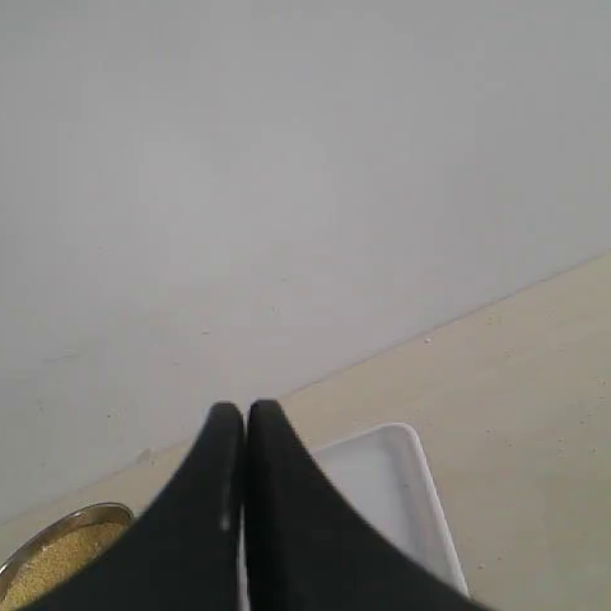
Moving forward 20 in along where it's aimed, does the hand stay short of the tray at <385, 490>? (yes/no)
No.
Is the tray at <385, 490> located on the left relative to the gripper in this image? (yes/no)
No.
